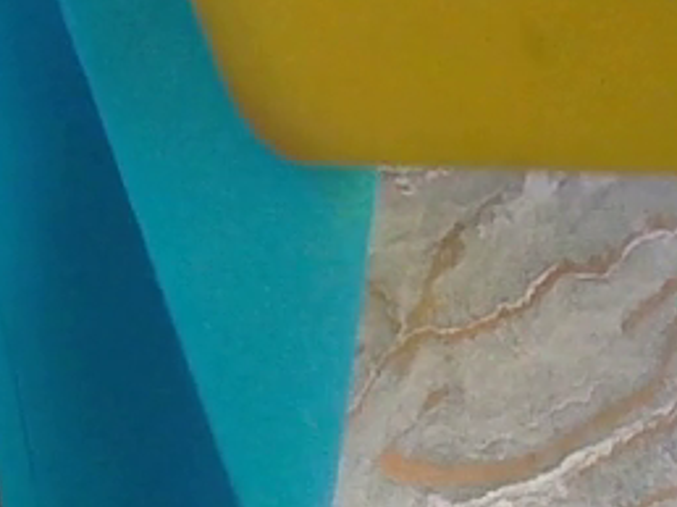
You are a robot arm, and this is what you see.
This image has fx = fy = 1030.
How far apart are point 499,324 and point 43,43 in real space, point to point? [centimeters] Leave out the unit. 5.9
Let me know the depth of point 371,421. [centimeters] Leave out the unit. 10.7
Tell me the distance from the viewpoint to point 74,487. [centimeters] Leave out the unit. 8.7
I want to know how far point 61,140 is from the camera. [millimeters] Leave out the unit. 90
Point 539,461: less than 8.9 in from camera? Yes
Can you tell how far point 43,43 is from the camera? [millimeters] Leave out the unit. 90
